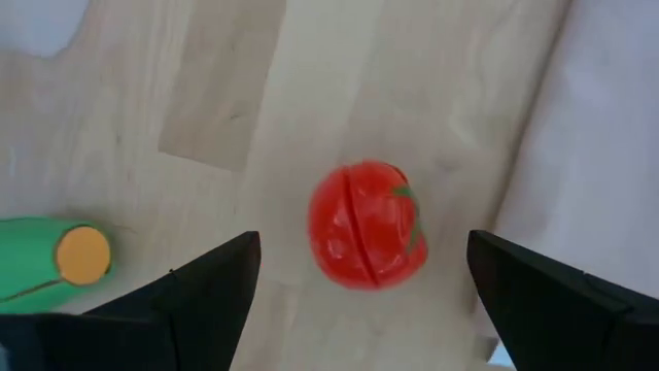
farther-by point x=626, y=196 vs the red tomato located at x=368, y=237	3.1 cm.
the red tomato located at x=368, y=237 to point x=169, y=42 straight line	14.5 cm.
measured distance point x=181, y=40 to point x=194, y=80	2.2 cm.
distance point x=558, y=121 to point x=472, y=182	4.7 cm.
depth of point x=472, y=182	16.8 cm.
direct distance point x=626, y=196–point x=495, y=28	10.0 cm.
